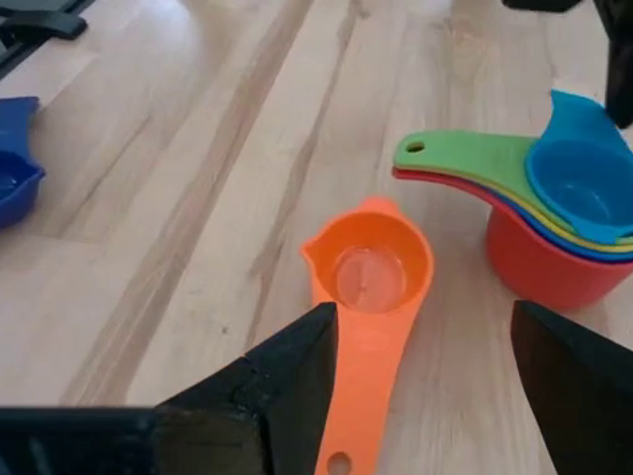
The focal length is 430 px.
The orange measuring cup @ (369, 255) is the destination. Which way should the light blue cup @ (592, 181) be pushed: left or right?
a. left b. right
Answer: a
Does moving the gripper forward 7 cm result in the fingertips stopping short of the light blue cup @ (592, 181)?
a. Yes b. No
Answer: a
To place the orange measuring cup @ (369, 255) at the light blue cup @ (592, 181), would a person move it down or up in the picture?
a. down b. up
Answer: b
